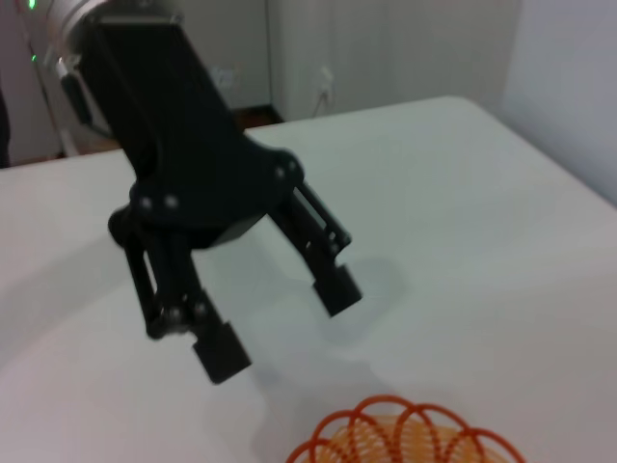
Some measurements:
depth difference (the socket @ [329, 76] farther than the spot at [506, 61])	67 cm.
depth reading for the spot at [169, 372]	39 cm.
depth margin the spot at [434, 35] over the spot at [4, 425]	51 cm.
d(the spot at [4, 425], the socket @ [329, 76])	115 cm.
